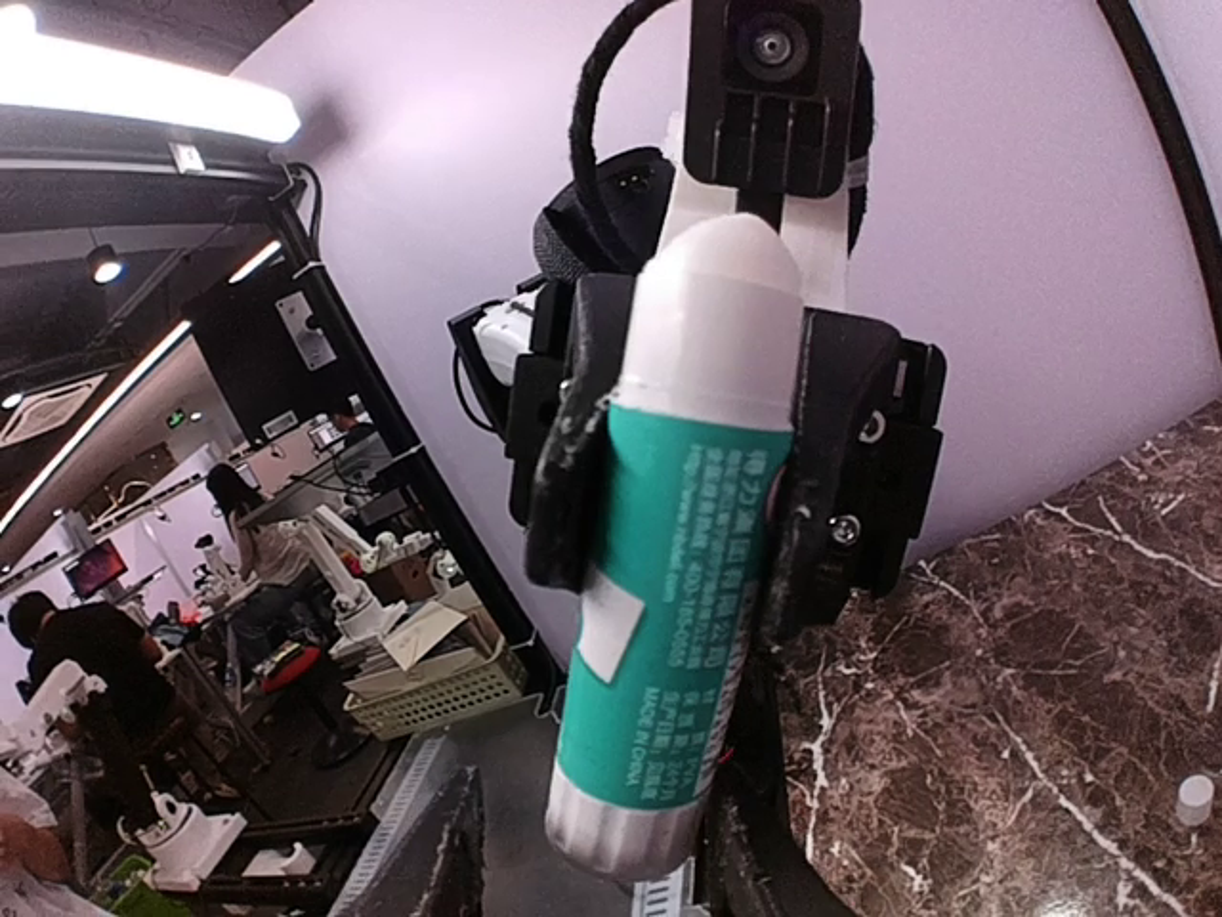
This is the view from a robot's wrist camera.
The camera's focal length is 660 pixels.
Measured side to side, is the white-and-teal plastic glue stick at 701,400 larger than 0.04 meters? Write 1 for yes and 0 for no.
0
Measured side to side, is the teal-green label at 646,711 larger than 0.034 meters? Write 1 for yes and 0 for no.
0
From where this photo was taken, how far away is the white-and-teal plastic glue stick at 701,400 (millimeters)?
71 millimeters.
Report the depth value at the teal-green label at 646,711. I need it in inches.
3.0 inches.
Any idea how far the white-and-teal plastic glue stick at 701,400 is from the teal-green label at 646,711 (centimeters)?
3.8 centimeters.
